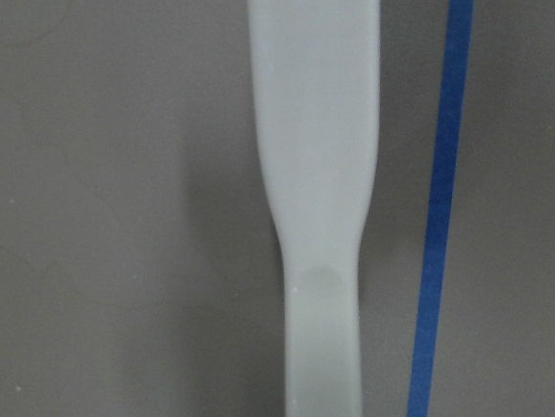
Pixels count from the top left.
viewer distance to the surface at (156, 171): 211 mm.
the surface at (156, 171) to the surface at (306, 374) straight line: 119 mm.
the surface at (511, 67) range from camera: 188 mm.
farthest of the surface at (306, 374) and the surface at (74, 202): The surface at (74, 202).
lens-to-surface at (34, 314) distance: 230 mm.
